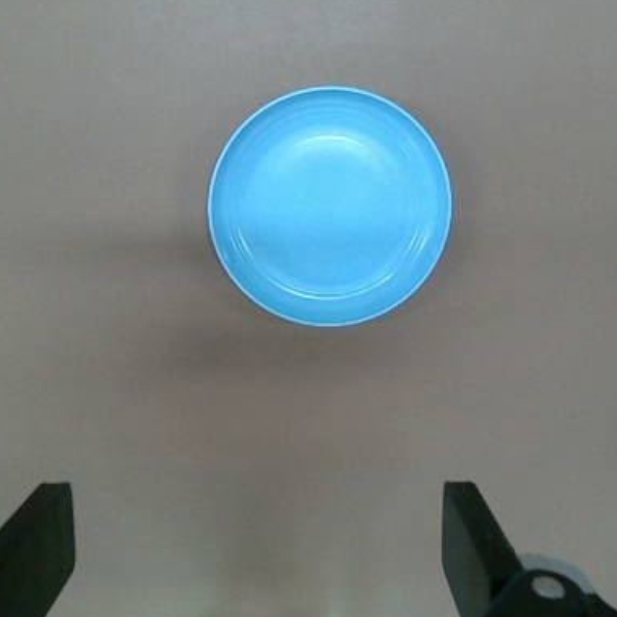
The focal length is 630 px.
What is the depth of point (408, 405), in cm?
58.4
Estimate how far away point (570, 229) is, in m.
0.55
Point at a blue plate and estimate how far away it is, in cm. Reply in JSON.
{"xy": [332, 197], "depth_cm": 52.7}
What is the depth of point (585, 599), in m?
0.10
